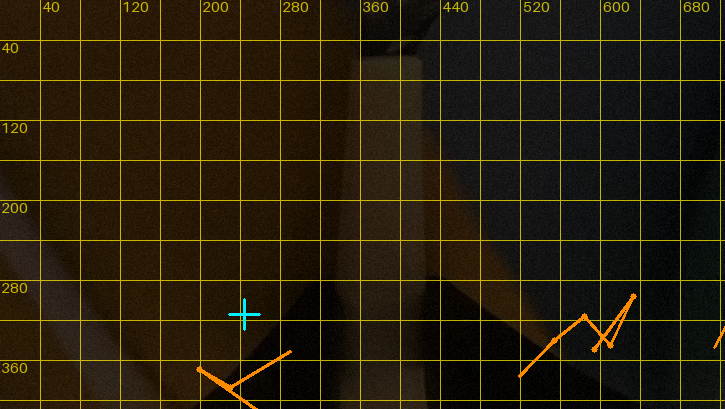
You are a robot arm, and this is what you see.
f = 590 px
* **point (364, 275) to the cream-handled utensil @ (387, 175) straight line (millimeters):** 17
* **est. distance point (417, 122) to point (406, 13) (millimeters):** 17
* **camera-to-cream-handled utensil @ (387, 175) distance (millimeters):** 94
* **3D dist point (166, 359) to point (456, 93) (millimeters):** 68
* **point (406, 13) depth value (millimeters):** 91
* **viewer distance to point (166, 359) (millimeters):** 95
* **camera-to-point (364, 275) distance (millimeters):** 96
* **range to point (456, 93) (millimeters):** 106
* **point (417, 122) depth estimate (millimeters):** 95
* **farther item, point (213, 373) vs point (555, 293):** point (555, 293)
